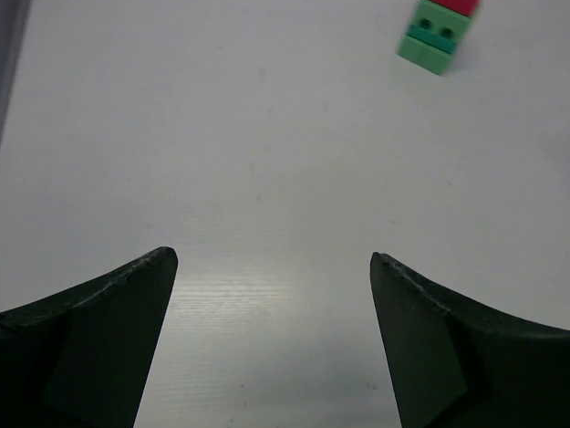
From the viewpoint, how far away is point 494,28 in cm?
44.9

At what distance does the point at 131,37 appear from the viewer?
0.440 metres

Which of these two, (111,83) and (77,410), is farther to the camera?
(111,83)

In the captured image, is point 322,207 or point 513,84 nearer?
point 322,207

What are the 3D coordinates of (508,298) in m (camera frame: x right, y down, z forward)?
(0.220, 0.083, 0.348)

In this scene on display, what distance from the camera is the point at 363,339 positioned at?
33.6 centimetres

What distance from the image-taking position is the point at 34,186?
0.379m

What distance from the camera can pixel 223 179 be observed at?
384mm

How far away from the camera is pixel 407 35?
1.344ft

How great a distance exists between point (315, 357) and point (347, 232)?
0.412 ft

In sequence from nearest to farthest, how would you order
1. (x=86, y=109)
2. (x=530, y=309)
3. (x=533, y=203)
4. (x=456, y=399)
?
(x=456, y=399)
(x=530, y=309)
(x=533, y=203)
(x=86, y=109)

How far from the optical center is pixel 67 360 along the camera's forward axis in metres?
0.078

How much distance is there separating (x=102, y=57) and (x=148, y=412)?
398 mm

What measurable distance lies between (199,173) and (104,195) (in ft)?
0.335

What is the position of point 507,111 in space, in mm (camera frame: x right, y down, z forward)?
(258, -118, 412)

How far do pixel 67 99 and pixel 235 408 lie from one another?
383 millimetres

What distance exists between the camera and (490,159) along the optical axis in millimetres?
394

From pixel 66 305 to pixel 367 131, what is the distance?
36.8 cm

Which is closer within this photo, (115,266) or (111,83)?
(115,266)

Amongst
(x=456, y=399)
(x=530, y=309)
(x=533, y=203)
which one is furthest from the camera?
(x=533, y=203)

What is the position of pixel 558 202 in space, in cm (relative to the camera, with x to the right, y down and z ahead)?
(29.3, -1.3, 37.9)

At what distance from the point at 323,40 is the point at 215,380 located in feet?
1.309

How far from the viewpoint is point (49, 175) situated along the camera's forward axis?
0.384 meters
